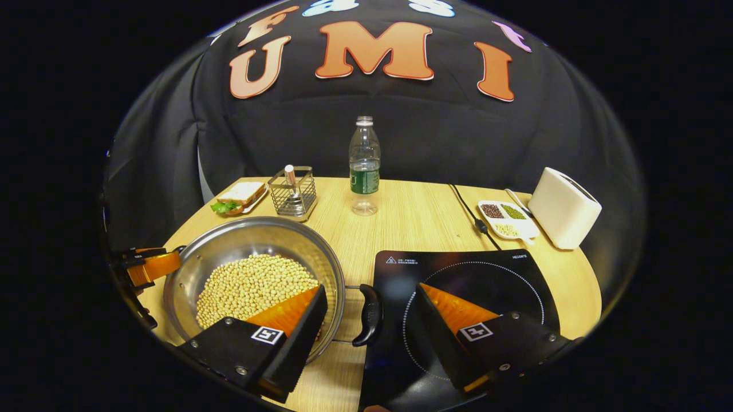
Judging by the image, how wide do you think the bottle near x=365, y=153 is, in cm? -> approx. 5.8 cm
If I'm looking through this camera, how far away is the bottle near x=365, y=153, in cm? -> approx. 32.4 cm
